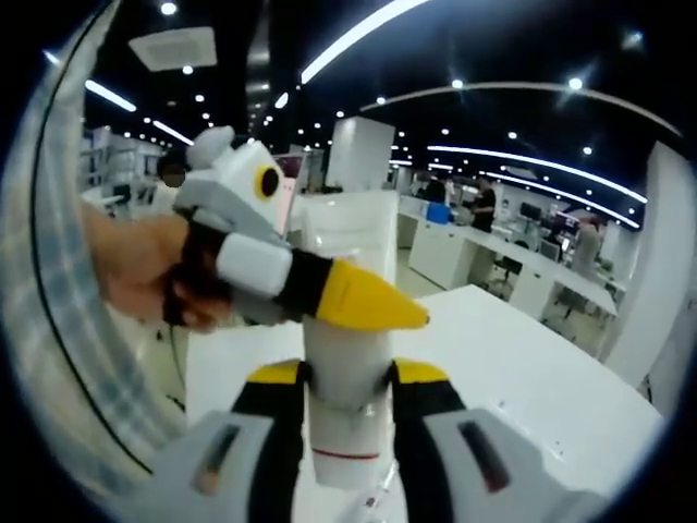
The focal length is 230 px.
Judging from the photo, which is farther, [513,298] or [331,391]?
[513,298]

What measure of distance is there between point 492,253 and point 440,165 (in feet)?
12.24

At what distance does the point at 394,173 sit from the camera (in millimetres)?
5305

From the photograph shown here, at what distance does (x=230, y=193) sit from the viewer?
0.13 m

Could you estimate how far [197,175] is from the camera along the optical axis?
0.12 metres

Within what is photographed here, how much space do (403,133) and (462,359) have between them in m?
5.75

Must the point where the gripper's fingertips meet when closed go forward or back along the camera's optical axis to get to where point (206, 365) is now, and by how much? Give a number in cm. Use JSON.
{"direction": "forward", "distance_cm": 24.3}

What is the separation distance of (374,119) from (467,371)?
207.03 inches

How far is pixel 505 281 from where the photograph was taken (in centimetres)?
281.5

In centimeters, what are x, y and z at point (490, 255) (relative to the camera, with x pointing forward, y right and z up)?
(268.8, 192.9, 6.1)

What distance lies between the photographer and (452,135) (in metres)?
4.24

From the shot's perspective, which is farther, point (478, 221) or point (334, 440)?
point (478, 221)

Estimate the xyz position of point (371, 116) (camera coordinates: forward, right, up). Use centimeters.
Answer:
(428.7, 50.4, 316.1)

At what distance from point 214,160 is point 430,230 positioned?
2.94 metres

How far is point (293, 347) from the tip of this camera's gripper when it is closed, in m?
0.42

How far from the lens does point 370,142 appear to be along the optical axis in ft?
14.29

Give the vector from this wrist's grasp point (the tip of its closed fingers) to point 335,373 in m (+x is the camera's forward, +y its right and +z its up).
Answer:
(-0.031, -0.017, 0.003)

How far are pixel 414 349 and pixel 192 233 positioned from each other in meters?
0.56

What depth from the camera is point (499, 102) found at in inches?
86.60

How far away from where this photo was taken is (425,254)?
114.24 inches

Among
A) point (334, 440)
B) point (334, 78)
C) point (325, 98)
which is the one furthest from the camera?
point (325, 98)

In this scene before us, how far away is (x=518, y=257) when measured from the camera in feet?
6.13

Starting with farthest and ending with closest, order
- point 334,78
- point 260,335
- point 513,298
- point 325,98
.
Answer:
point 325,98
point 334,78
point 513,298
point 260,335

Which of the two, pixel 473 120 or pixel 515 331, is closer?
pixel 515 331

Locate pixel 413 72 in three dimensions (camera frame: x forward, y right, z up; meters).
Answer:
(2.242, 0.878, 2.561)

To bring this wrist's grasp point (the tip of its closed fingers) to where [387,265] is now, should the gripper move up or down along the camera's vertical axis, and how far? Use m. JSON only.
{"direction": "up", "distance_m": 0.053}

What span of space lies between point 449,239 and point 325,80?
3.18 metres
